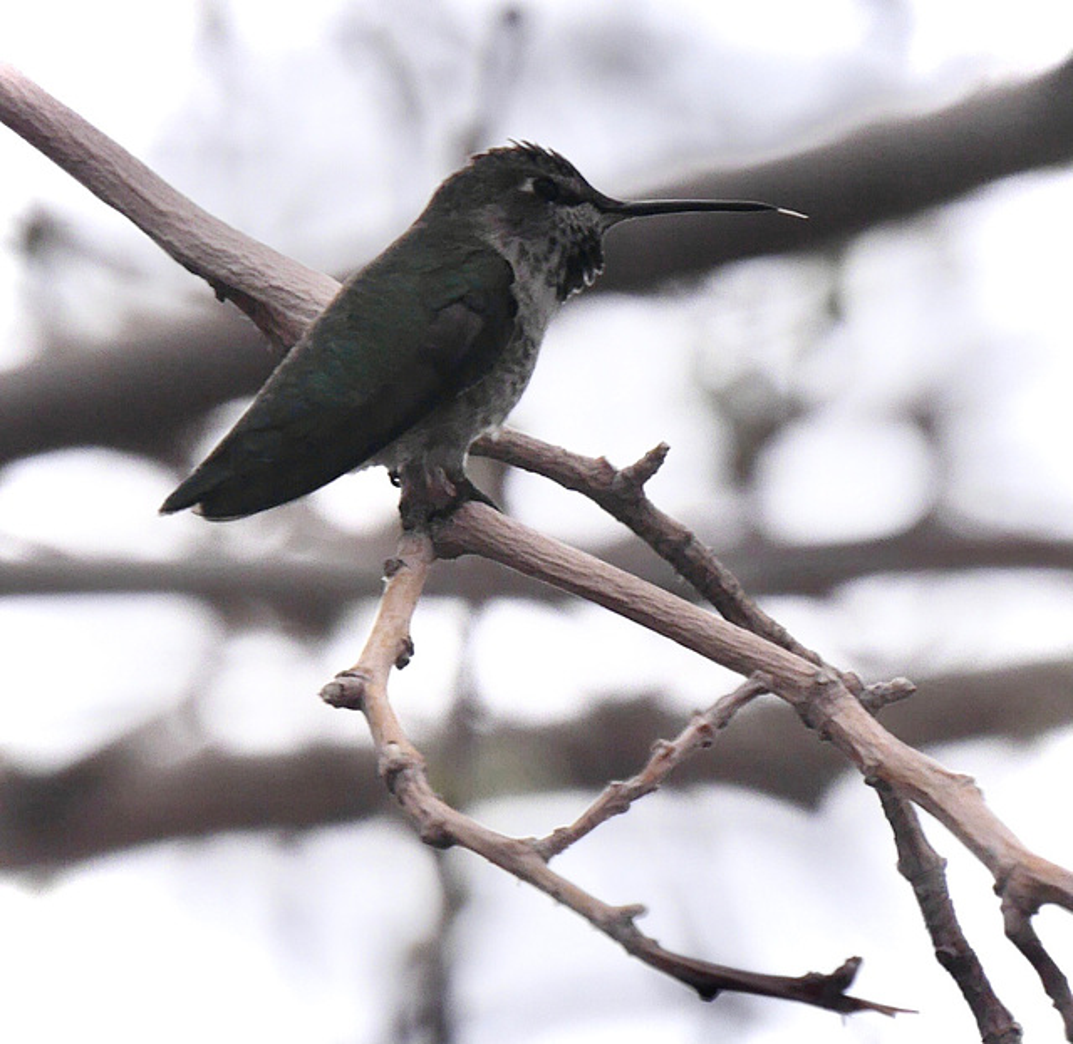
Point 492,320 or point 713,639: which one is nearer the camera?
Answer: point 713,639
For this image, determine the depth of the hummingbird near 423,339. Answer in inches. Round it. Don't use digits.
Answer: nine inches
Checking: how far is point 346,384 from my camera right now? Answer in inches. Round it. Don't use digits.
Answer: nine inches
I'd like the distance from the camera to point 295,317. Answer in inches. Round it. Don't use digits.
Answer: ten inches
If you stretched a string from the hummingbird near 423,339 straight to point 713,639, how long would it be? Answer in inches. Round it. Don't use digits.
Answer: two inches
